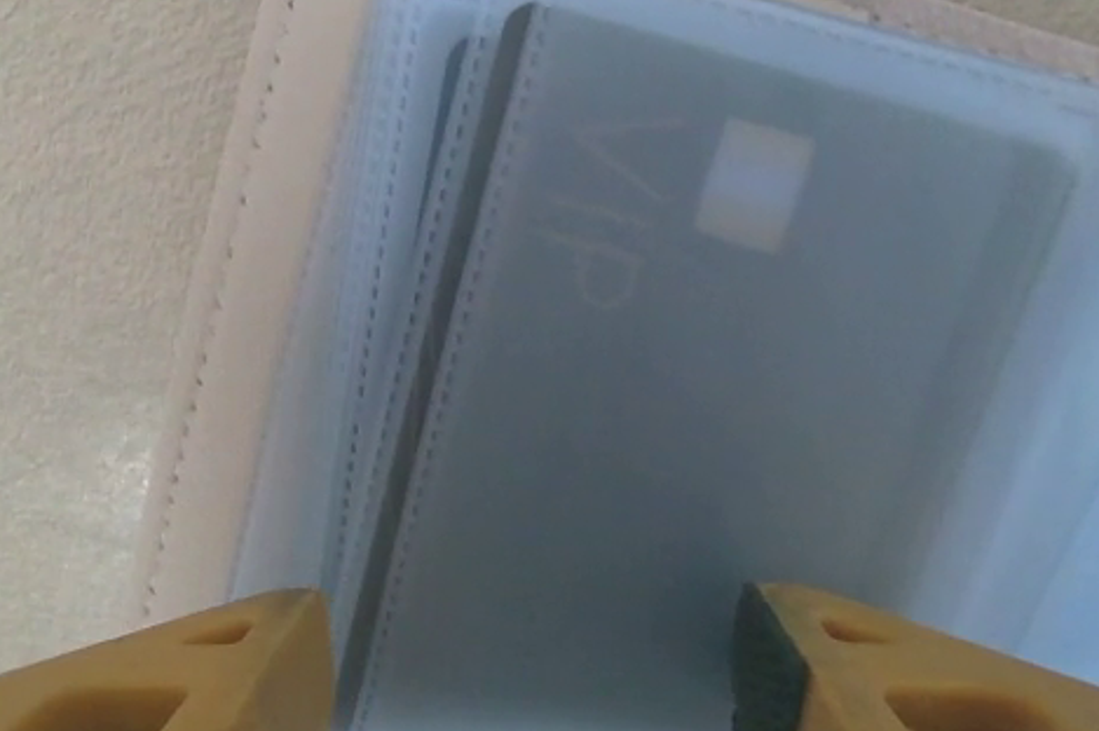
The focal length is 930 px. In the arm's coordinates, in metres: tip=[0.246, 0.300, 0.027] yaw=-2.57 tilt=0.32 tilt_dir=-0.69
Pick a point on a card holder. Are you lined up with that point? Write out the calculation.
Card holder: pixel (741, 279)
Going straight down, the gripper lands at: (542, 609)
Offset right in the image ≈ 0.019 m
Offset up in the image ≈ 0.035 m
Image right, in the arm's axes = (cos(yaw), sin(yaw)) = (cos(-2.57), sin(-2.57)) = (-0.841, -0.541)
Image up, in the arm's axes = (-sin(yaw), cos(yaw)) = (0.541, -0.841)
Move = offset right × image right + offset up × image up = 0.019 × (-0.841, -0.541) + 0.035 × (0.541, -0.841) = (0.003, -0.040) m
Goal = tip + move = (0.246, 0.300) + (0.003, -0.040) = (0.249, 0.260) m
Distance to move = √(0.003² + (-0.040)²) = 0.040 m
Lined up (within 0.02 m)? 0.040 ≥ 0.02, so no
